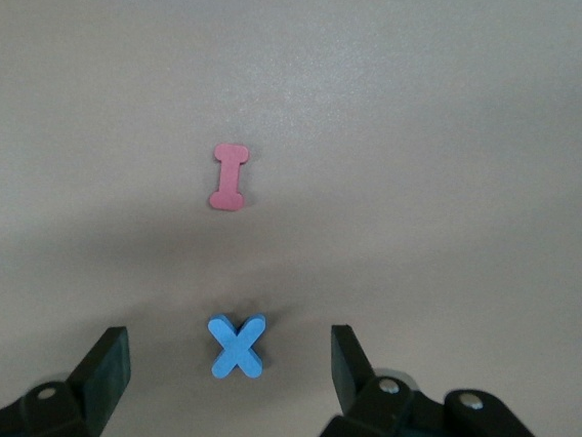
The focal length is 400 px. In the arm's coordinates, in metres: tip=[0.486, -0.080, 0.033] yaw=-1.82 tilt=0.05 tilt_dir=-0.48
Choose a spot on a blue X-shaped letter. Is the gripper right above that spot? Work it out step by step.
Blue X-shaped letter: pixel (239, 354)
Spot straight below the gripper: (233, 302)
Error right in the picture: about 0.003 m
Error up in the picture: about -0.024 m
Picture right, in the arm's axes = (cos(yaw), sin(yaw)) = (cos(-1.82), sin(-1.82)) = (-0.247, -0.969)
Picture up, in the arm's axes = (-sin(yaw), cos(yaw)) = (0.969, -0.247)
Move = error right * picture right + error up * picture up = 0.003 * (-0.247, -0.969) + (-0.024) * (0.969, -0.247) = (-0.024, 0.003) m
Target = tip + move = (0.486, -0.080) + (-0.024, 0.003) = (0.462, -0.077) m
Distance to move = sqrt((-0.024)^2 + 0.003^2) = 0.024 m
Lined up (within 0.02 m)? 0.024 >= 0.02, so no
